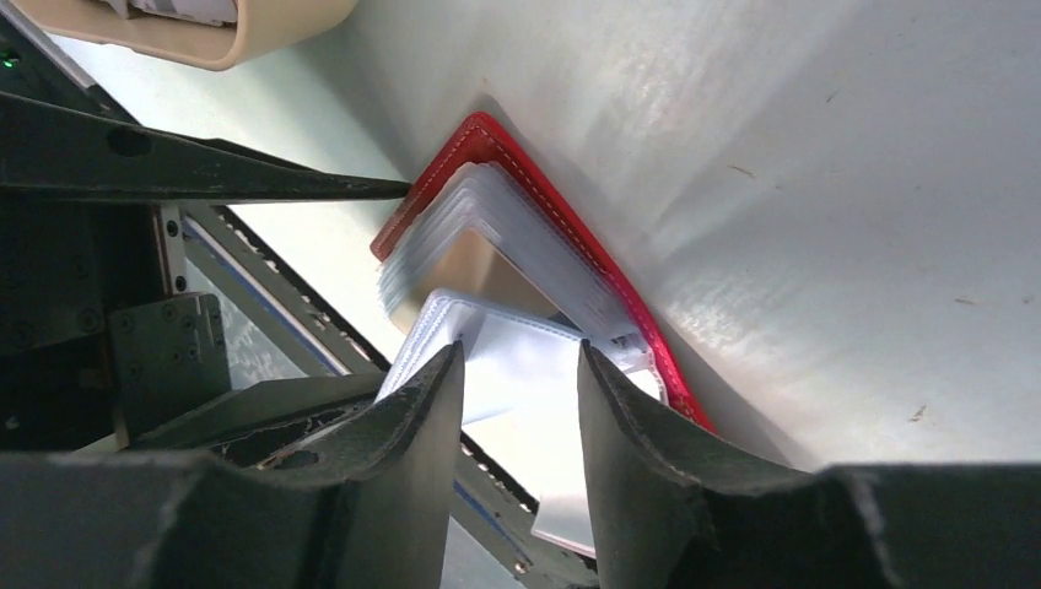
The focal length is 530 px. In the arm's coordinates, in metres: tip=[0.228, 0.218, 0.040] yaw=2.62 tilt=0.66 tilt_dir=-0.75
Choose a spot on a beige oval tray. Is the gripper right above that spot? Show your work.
Beige oval tray: pixel (280, 23)
Going straight down, the gripper lands at: (527, 346)
Gap right in the image ≈ -0.068 m
Gap up in the image ≈ 0.075 m
Image right, in the arm's axes = (cos(yaw), sin(yaw)) = (cos(2.62), sin(2.62)) = (-0.867, 0.498)
Image up, in the arm's axes = (-sin(yaw), cos(yaw)) = (-0.498, -0.867)
Move = gap right · image right + gap up · image up = -0.068 · (-0.867, 0.498) + 0.075 · (-0.498, -0.867) = (0.022, -0.099) m
Goal = tip + move = (0.228, 0.218) + (0.022, -0.099) = (0.250, 0.119) m
Distance to move = √(0.022² + (-0.099)²) = 0.101 m
Lined up (within 0.02 m)? 0.101 ≥ 0.02, so no
